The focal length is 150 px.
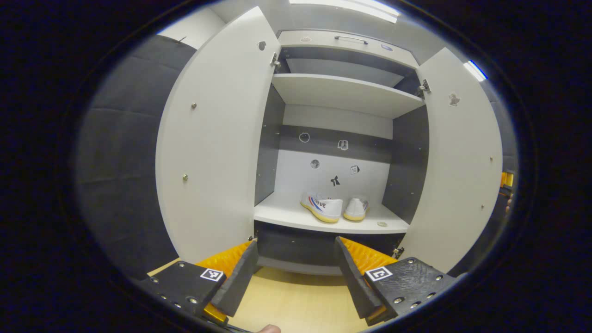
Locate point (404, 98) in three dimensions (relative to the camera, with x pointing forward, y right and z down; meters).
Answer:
(0.329, 0.354, -0.256)

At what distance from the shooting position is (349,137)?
604 millimetres

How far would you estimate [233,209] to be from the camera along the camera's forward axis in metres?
0.28

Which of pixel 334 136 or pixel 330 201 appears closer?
pixel 330 201

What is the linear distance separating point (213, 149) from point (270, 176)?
0.39 m

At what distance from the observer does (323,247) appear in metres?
0.55

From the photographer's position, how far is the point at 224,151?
0.753 ft

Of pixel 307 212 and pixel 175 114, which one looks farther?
pixel 307 212

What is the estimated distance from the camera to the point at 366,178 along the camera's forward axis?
2.019 ft

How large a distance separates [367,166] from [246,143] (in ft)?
1.74

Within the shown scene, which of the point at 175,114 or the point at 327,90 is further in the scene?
the point at 327,90

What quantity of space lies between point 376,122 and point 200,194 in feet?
2.32

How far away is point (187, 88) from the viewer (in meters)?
0.11

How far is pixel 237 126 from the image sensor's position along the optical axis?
0.26m

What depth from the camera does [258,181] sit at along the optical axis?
450 mm

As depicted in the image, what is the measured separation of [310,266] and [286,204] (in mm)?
290

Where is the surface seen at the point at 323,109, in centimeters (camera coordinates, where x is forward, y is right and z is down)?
(60.3, 12.1, -29.5)
